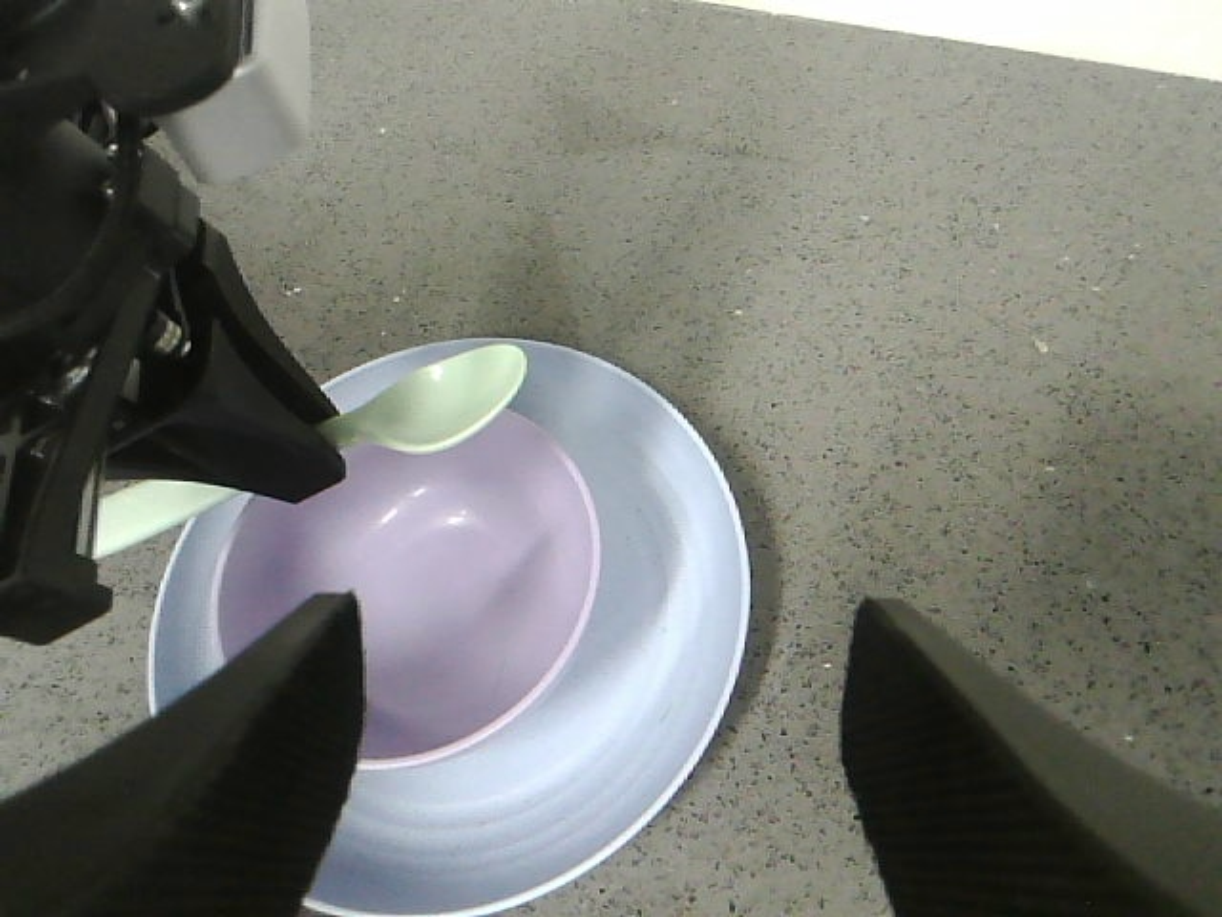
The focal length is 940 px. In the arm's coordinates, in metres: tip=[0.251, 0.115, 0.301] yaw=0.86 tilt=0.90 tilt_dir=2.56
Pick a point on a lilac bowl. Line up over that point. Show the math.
Lilac bowl: at (464, 545)
Going straight down, the gripper lands at: (703, 852)
Gap right in the image ~ -0.090 m
Gap up in the image ~ 0.110 m
Image right, in the arm's axes = (cos(yaw), sin(yaw)) = (cos(0.86), sin(0.86)) = (0.652, 0.758)
Image up, in the arm's axes = (-sin(yaw), cos(yaw)) = (-0.758, 0.652)
Move = gap right * image right + gap up * image up = -0.090 * (0.652, 0.758) + 0.110 * (-0.758, 0.652) = (-0.142, 0.004) m
Goal = tip + move = (0.251, 0.115) + (-0.142, 0.004) = (0.109, 0.119) m
Distance to move = sqrt((-0.142)**2 + 0.004**2) = 0.142 m
Already lined up (within 0.02 m)? 0.142 >= 0.02, so no
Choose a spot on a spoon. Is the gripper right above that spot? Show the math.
Spoon: at (443, 402)
Going straight down, the gripper lands at: (703, 852)
Gap right in the image ~ -0.067 m
Gap up in the image ~ 0.111 m
Image right, in the arm's axes = (cos(yaw), sin(yaw)) = (cos(0.86), sin(0.86)) = (0.652, 0.758)
Image up, in the arm's axes = (-sin(yaw), cos(yaw)) = (-0.758, 0.652)
Move = gap right * image right + gap up * image up = -0.067 * (0.652, 0.758) + 0.111 * (-0.758, 0.652) = (-0.128, 0.022) m
Goal = tip + move = (0.251, 0.115) + (-0.128, 0.022) = (0.123, 0.137) m
Distance to move = sqrt((-0.128)**2 + 0.022**2) = 0.130 m
Lined up (within 0.02 m)? 0.130 >= 0.02, so no
